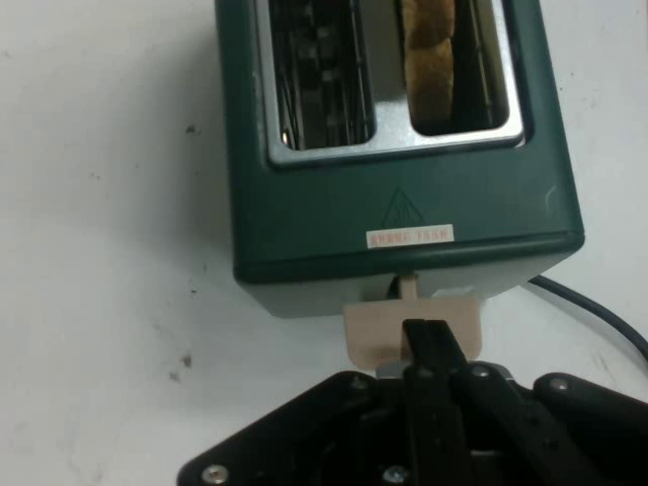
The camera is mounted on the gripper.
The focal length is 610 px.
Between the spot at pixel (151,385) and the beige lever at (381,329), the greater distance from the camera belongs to the spot at pixel (151,385).
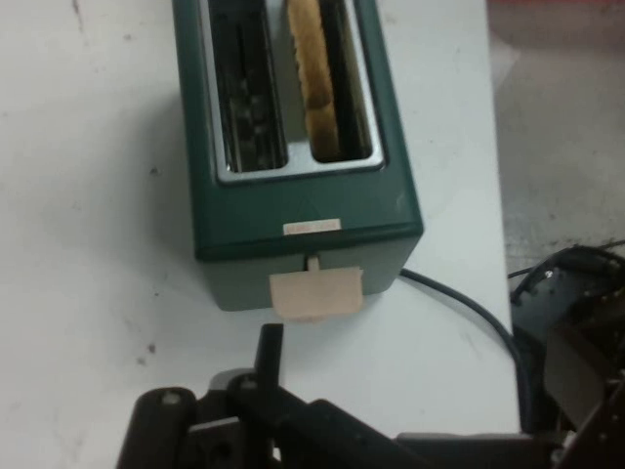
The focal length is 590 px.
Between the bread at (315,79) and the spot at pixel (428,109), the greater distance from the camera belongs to the spot at pixel (428,109).
